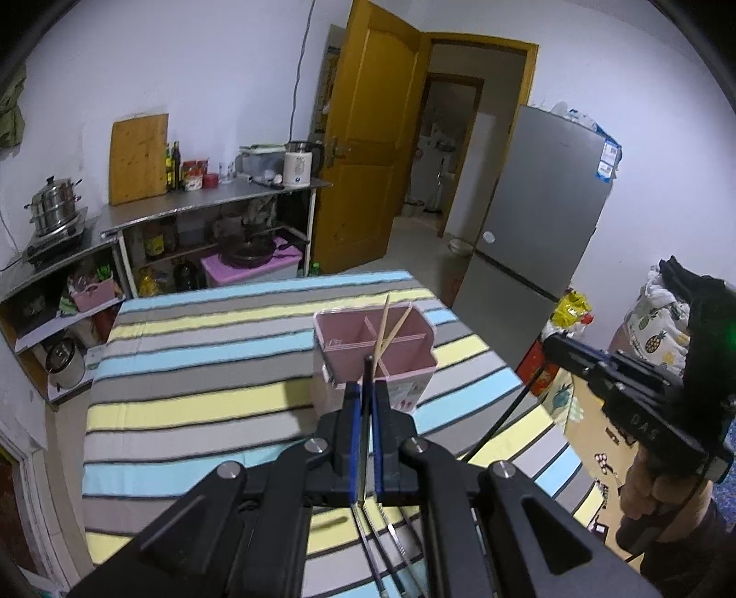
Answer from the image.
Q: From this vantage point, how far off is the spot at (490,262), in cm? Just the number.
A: 124.3
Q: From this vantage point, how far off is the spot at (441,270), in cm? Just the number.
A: 250.4
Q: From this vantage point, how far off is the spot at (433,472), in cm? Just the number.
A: 6.6
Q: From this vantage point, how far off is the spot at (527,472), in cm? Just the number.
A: 33.8
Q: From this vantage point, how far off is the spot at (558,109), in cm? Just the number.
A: 75.7
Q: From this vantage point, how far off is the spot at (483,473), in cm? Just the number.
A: 6.9
